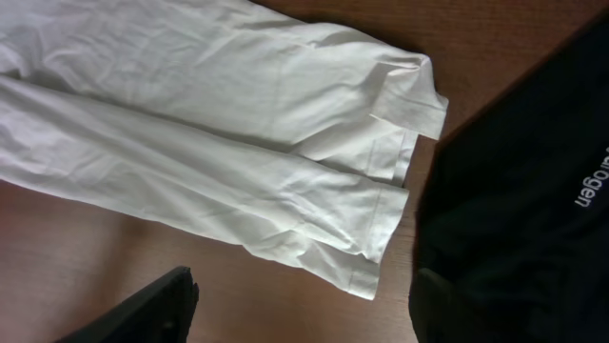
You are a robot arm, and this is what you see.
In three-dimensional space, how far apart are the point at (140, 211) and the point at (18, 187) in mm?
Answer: Approximately 178 millimetres.
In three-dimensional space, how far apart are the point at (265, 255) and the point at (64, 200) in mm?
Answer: Approximately 266 millimetres.
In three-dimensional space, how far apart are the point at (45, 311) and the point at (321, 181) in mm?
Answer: Approximately 434 millimetres.
